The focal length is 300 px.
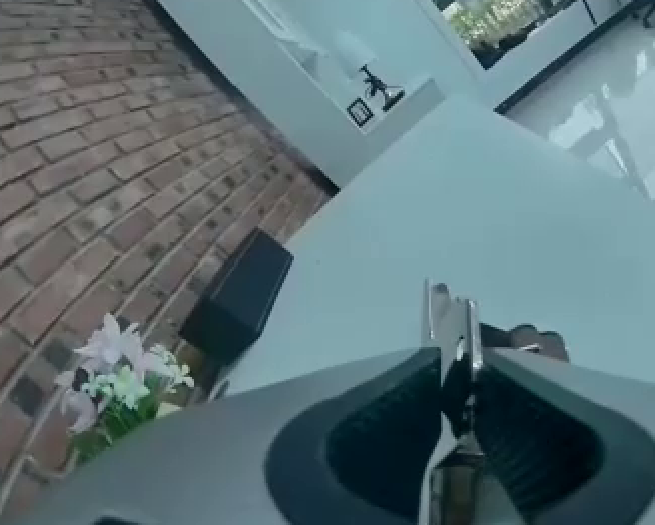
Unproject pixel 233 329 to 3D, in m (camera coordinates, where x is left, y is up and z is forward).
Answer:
(0.141, -0.100, 0.484)

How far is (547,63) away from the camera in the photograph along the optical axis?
1.669 meters

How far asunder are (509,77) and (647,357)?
2.674 metres

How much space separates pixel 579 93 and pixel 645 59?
0.496 m

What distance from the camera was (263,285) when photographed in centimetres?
54.4

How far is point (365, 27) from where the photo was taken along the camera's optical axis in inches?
73.03

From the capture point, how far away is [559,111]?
4.388 ft

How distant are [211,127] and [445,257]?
3.372 feet

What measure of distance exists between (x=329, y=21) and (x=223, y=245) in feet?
6.685

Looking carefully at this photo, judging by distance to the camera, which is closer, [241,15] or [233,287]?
[233,287]

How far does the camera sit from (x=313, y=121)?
1157mm

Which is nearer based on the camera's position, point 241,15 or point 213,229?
point 213,229

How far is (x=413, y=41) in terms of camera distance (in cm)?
184.0

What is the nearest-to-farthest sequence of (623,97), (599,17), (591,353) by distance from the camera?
(591,353)
(623,97)
(599,17)

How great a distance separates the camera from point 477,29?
1817 millimetres

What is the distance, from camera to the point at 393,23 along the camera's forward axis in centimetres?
179.7

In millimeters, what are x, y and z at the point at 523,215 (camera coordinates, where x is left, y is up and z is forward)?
(-131, 29, 174)

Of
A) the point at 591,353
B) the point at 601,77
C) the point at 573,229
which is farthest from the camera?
the point at 601,77

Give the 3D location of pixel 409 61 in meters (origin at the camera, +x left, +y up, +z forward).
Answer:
(-0.524, 1.531, 1.932)

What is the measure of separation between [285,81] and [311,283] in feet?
3.171

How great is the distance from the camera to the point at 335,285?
37.7 cm

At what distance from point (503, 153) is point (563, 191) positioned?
10.6 centimetres

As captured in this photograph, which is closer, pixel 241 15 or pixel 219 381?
pixel 219 381
